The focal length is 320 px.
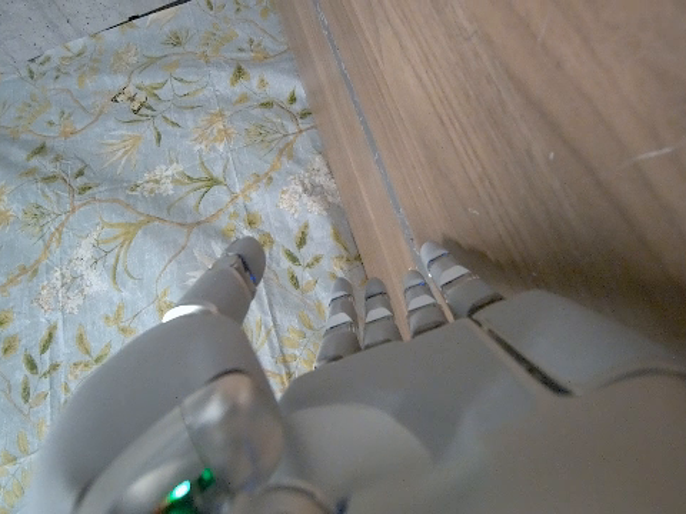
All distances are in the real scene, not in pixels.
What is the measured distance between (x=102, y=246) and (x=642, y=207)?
667mm

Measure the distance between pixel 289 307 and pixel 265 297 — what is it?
1.62 inches

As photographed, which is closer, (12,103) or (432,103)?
(432,103)

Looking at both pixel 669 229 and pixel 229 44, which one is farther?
pixel 229 44

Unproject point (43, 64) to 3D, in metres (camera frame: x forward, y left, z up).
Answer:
(0.736, 0.701, 0.412)

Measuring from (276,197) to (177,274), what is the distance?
0.660ft

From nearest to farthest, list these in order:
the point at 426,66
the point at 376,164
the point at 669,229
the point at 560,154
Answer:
the point at 669,229 < the point at 560,154 < the point at 426,66 < the point at 376,164

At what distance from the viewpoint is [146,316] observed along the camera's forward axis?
485mm

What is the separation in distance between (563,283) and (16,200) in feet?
2.787

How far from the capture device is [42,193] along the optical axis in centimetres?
59.0

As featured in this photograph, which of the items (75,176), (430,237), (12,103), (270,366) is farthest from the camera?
(12,103)

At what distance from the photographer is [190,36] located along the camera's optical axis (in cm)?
73.4

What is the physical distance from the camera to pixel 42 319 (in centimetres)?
50.3

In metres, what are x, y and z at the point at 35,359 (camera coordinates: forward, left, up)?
(0.480, 0.481, -0.147)

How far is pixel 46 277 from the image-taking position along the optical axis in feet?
1.734

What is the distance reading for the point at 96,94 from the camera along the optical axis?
690mm

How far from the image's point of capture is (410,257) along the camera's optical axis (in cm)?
28.0

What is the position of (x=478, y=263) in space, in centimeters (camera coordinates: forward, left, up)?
(17.4, -7.3, -0.3)

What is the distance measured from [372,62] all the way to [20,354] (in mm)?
644

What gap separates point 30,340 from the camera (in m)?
0.491

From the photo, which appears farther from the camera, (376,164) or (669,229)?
(376,164)

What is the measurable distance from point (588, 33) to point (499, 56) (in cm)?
3.6

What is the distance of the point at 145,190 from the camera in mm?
584
